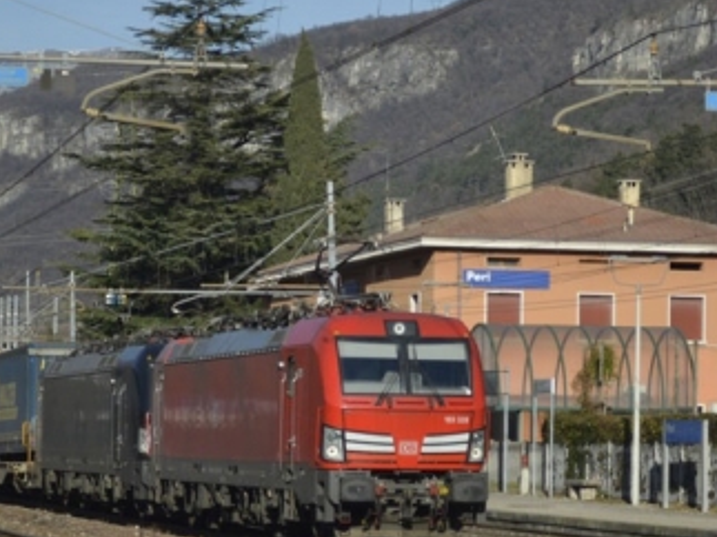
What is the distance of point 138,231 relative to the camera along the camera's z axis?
2769 inches

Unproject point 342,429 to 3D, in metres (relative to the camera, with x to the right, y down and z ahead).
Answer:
(-0.20, 2.10, 25.33)

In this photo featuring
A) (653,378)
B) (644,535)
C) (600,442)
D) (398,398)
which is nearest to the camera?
(398,398)

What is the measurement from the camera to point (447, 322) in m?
26.9

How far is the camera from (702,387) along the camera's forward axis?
68472mm

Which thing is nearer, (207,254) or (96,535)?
(96,535)

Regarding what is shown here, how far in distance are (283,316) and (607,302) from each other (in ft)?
134

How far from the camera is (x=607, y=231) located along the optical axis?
69550 mm

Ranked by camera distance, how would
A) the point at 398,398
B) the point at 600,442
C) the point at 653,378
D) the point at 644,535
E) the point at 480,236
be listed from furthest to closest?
the point at 480,236 > the point at 653,378 > the point at 600,442 > the point at 644,535 > the point at 398,398

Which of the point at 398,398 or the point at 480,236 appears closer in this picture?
the point at 398,398

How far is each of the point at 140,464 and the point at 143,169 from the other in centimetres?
3679

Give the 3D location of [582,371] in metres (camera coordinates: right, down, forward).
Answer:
(6.06, 2.79, 52.28)

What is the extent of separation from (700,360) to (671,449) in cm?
2518

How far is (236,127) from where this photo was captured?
72226 mm

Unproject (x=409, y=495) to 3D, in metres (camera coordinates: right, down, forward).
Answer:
(0.68, 3.01, 25.67)

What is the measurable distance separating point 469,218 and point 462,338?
42.2 metres

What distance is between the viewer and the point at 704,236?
69986mm

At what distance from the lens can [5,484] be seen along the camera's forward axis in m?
48.9

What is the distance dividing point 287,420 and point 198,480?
17.0ft

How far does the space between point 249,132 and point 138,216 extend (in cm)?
523

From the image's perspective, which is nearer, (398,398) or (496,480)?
(398,398)

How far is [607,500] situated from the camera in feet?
149

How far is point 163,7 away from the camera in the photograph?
237ft
